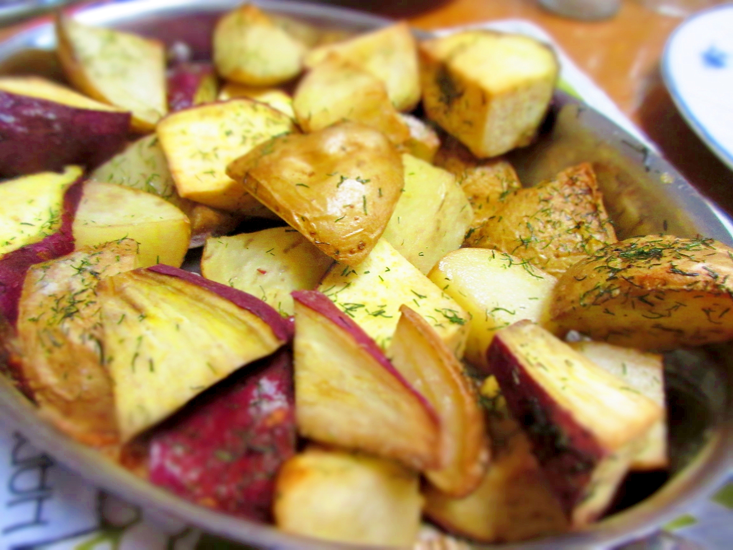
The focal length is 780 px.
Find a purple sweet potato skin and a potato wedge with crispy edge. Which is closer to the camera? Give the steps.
Purple sweet potato skin: pixel (547, 426), depth: about 17.7 cm
Potato wedge with crispy edge: pixel (71, 340), depth: about 19.9 cm
Comparison: 17.7 < 19.9
Closer: purple sweet potato skin
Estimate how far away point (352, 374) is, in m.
0.190
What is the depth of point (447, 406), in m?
0.182
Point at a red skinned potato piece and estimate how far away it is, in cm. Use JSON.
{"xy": [356, 390], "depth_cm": 18.7}
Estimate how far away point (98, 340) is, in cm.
20.0
